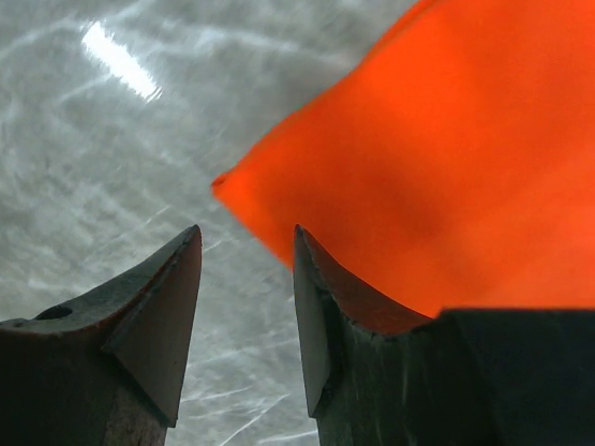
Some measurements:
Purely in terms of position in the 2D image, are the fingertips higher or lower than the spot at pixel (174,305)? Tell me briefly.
In the 2D image, the fingertips appear higher than the spot at pixel (174,305).
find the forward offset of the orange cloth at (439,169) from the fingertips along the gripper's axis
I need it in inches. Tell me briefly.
Roughly 1.7 inches.
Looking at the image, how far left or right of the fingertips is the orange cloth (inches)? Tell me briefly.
3.3 inches to the right.
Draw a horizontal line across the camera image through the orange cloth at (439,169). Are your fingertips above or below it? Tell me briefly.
In the camera image, the fingertips are below the orange cloth at (439,169).
